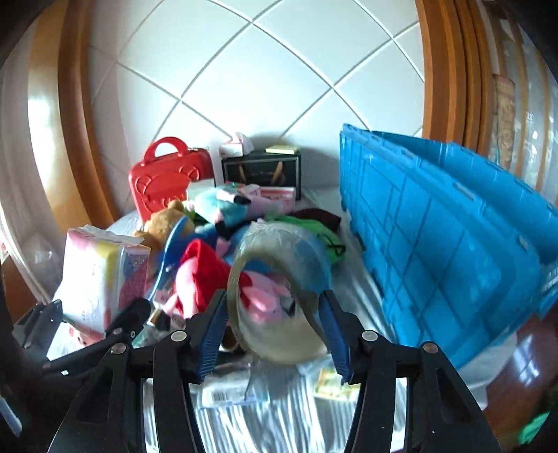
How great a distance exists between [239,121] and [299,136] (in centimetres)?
25.2

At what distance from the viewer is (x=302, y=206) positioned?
758mm

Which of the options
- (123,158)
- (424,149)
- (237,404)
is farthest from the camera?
(123,158)

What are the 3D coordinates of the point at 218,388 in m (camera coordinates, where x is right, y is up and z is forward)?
(-0.101, -0.256, 0.286)

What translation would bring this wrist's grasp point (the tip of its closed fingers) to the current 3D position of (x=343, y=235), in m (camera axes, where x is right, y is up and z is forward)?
(0.184, 0.037, 0.467)

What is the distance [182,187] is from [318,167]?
0.559m

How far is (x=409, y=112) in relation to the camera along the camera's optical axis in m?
0.694

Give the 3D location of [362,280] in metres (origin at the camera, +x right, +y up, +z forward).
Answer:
(0.194, -0.103, 0.461)

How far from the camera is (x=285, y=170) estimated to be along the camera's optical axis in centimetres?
72.8

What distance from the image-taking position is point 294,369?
12.38 inches

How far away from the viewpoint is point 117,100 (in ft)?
1.706

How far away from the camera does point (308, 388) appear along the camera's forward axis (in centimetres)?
28.4

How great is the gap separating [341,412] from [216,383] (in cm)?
21.3

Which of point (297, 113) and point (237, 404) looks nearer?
point (237, 404)

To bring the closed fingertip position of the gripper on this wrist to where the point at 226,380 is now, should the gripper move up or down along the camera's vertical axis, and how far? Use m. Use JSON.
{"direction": "down", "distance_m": 0.208}

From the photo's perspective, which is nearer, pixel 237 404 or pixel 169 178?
pixel 237 404

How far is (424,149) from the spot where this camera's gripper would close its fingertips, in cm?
61.3

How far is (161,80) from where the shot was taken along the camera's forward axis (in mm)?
561

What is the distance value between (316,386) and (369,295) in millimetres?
228

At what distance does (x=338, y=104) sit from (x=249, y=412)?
969 mm

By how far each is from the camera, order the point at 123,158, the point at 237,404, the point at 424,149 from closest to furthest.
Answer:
the point at 237,404 < the point at 424,149 < the point at 123,158

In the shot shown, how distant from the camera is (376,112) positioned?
0.715 m

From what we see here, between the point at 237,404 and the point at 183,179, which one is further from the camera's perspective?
the point at 183,179

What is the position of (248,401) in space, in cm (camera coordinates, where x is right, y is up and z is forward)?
(-4.9, -26.7, 26.9)

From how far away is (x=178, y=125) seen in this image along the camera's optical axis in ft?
2.283

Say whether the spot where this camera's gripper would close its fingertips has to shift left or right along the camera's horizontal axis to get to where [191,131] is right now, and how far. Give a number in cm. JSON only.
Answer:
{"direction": "left", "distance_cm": 34.6}

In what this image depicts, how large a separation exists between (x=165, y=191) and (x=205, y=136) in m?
0.313
